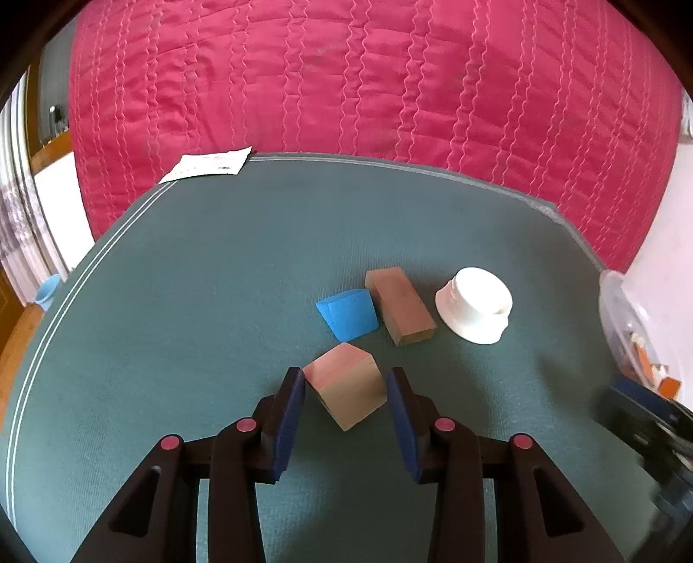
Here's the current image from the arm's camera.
Query: When you look at this picture and think about how far things are from the camera, which would you say is nearer, the spot at x=515, y=350 or the spot at x=377, y=161?
Result: the spot at x=515, y=350
Query: Is the spot at x=331, y=81 further back in the scene than the spot at x=254, y=157? Yes or no?
Result: no
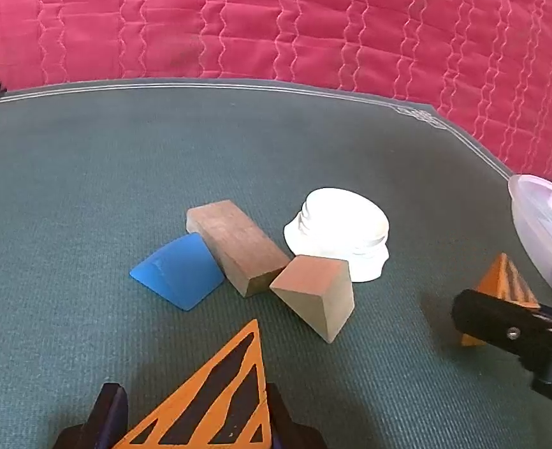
Query: When you look at this picture and think about how far things are from the camera, which would you say is nearer, the spot at x=239, y=203 or the spot at x=140, y=76?
Result: the spot at x=239, y=203
Query: Is the spot at x=81, y=140 further back in the scene than the spot at x=94, y=50? Yes or no?
Result: no
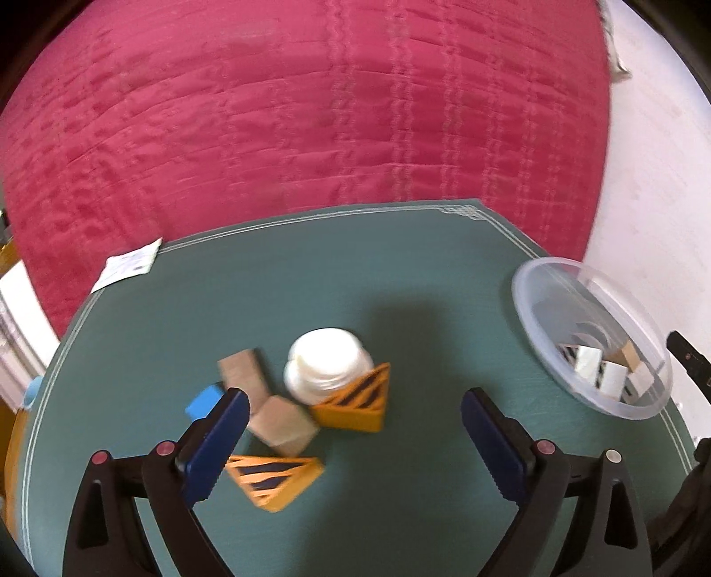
Query: When you look at this picture and think about how far things are from the camera, which would you say is nearer, the spot at x=518, y=345 or the spot at x=525, y=195?
Result: the spot at x=518, y=345
Query: Is the spot at x=324, y=204 further back in the scene than the spot at x=274, y=513? Yes or no?
Result: yes
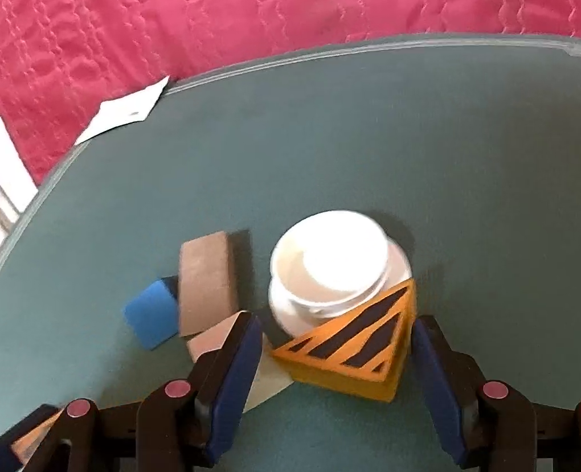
Query: When you look at this picture and think about how far things are from the camera, which would you say is nearer, the spot at x=122, y=290 or the spot at x=458, y=262?
Result: the spot at x=458, y=262
Query: Is the spot at x=383, y=377 further back in the scene than the spot at x=88, y=1? Yes or no?
Result: no
